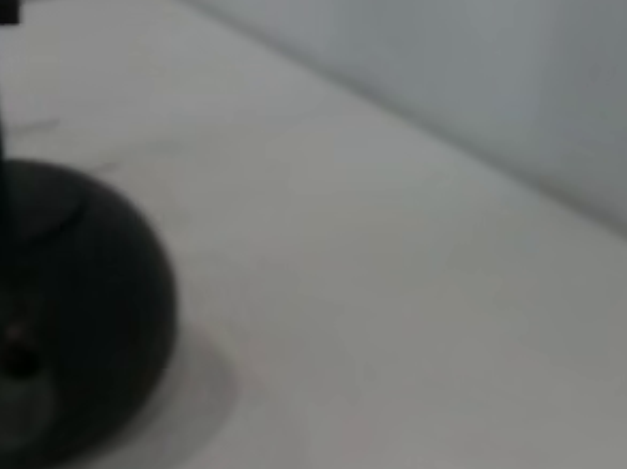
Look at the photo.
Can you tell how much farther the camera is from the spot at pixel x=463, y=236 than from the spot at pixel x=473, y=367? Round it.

0.09 metres

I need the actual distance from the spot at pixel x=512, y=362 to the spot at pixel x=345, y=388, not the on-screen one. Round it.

0.07 metres

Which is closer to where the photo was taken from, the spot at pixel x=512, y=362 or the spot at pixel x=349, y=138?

the spot at pixel x=512, y=362

